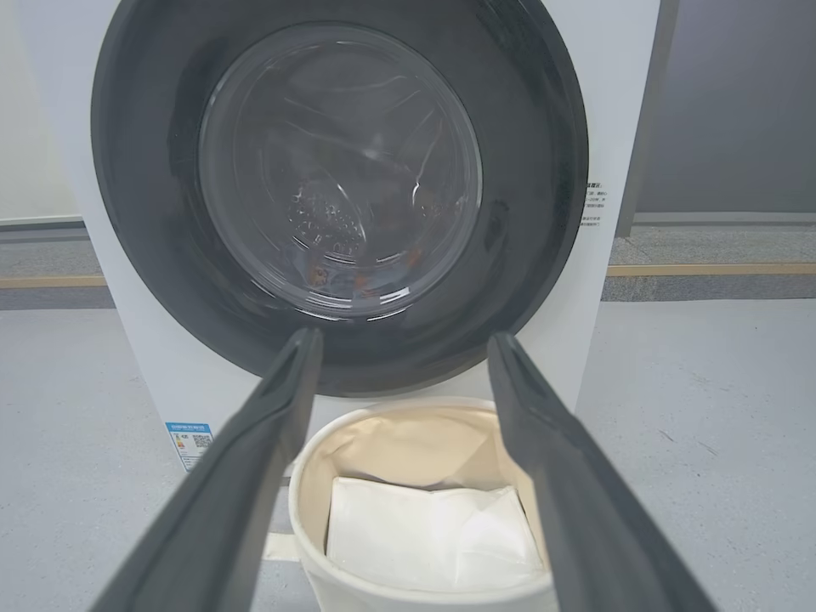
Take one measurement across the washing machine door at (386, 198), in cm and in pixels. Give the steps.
Actual span ~ 47.7 cm
Edges: (103, 198), (583, 198)
Span in the image = 583 - 103 = 480 px
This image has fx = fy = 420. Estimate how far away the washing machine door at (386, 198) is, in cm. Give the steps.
Distance = focal length * actual span / span in the image = 420 * 47.7 / 480 = 41.7 cm
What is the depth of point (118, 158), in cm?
39.7
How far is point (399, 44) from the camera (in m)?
0.373
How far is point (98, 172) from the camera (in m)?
0.403
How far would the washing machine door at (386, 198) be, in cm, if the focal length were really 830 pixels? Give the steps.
Distance = focal length * actual span / span in the image = 830 * 47.7 / 480 = 82.5 cm
